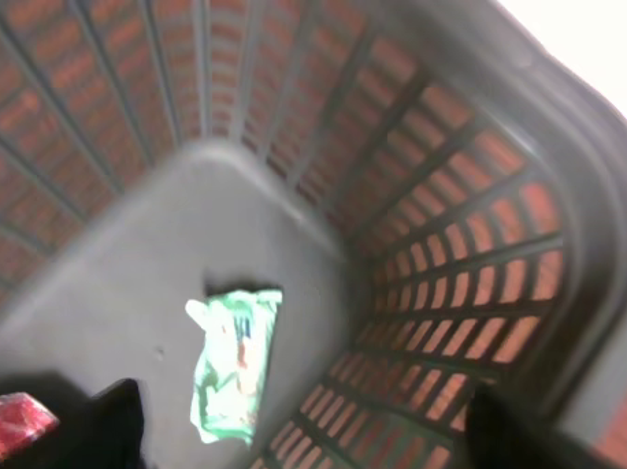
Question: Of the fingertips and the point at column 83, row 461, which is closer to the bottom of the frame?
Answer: The point at column 83, row 461.

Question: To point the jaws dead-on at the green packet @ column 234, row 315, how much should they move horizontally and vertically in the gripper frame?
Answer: 2 inches to the left / 5 inches down.

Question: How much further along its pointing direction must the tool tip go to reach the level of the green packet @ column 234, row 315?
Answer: 8 inches.

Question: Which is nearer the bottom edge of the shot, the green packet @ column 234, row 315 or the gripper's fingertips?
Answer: The gripper's fingertips.

